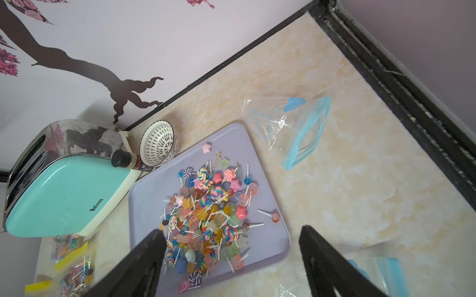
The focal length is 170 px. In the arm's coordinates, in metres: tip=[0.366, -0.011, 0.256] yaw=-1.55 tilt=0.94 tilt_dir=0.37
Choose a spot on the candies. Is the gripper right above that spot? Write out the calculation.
Candies: pixel (205, 213)
Spot straight below the gripper: (290, 226)
Gap right in the picture: about -0.169 m
Gap up in the picture: about 0.021 m
Picture right, in the arm's axes = (cos(yaw), sin(yaw)) = (cos(-1.55), sin(-1.55)) = (0.021, -1.000)
Picture up, in the arm's axes = (-sin(yaw), cos(yaw)) = (1.000, 0.021)
Move = gap right * picture right + gap up * picture up = -0.169 * (0.021, -1.000) + 0.021 * (1.000, 0.021) = (0.017, 0.169) m
Goal = tip + move = (0.366, -0.011) + (0.017, 0.169) = (0.383, 0.158) m
Distance to move = sqrt(0.017^2 + 0.169^2) = 0.170 m
Lined up (within 0.02 m)? 0.170 >= 0.02, so no
